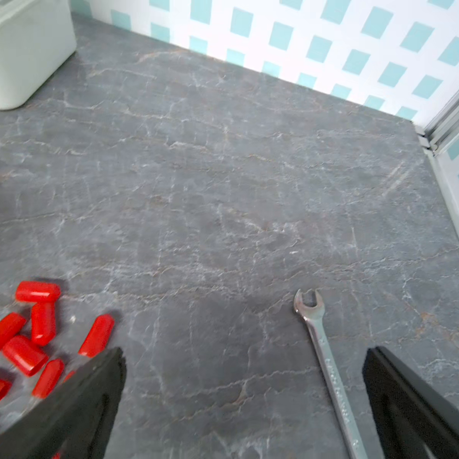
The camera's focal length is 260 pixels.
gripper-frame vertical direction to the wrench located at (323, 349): Down.
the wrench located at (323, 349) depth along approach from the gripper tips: 72 mm.
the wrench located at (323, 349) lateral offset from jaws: 59 mm right.
